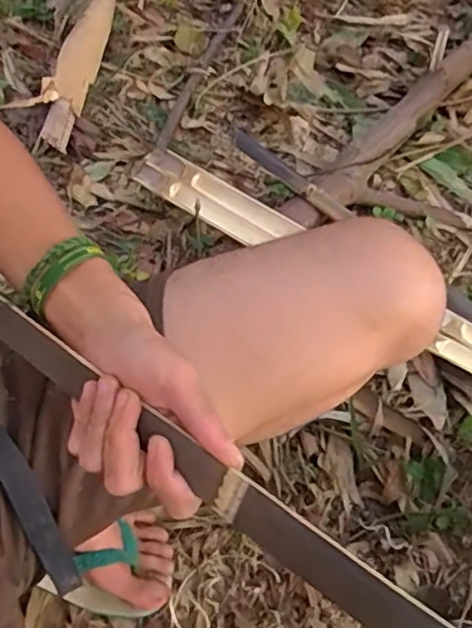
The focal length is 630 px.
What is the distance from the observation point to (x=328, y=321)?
43.4 cm

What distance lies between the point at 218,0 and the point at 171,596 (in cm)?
116.2

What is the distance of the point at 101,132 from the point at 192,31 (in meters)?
0.327

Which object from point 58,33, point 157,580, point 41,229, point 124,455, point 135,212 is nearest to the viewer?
point 124,455

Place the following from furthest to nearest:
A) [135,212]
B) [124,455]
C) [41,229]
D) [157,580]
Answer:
[135,212]
[157,580]
[41,229]
[124,455]

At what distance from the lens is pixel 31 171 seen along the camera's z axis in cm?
44.1

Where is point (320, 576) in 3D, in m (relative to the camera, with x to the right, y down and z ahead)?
(0.042, 0.130, 0.308)

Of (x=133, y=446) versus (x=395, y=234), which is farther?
(x=395, y=234)

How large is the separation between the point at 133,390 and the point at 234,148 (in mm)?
801

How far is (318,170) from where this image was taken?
1038 millimetres

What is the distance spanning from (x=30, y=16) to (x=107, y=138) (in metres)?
0.380

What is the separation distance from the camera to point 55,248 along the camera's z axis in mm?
414

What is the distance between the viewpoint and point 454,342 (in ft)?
2.784

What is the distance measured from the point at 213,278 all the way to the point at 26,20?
1018 mm

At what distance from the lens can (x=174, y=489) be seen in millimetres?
338

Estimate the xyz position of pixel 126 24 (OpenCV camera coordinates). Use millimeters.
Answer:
(-215, -567, 1233)

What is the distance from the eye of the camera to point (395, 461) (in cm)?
76.4

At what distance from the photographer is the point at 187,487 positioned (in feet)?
1.124

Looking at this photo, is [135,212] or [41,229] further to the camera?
[135,212]

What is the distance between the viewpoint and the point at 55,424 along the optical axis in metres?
0.463

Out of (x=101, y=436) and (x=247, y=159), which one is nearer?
(x=101, y=436)

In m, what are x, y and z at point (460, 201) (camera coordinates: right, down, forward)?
(0.372, -0.185, 1.049)
